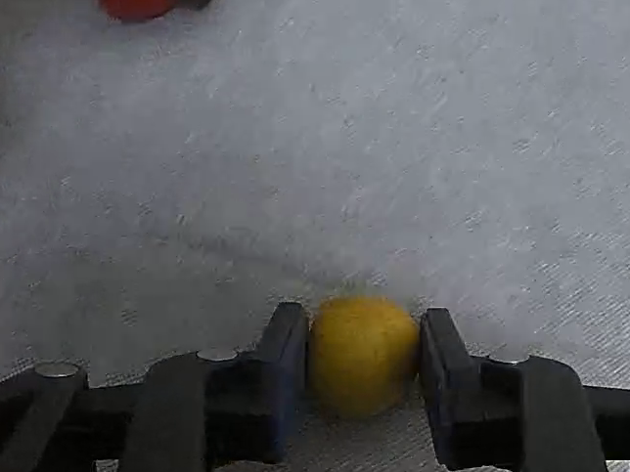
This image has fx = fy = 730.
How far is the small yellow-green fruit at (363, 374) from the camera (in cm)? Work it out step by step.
Actual size ≈ 2.2 cm
Edges: (363, 296), (363, 417)
Size in pixels = 417 - 296 = 121 px
Depth = focal length * actual size / size in pixels = 730 * 2.2 / 121 = 13.3 cm
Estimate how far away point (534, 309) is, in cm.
18.1
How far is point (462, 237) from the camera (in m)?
0.193
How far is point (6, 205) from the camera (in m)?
0.198
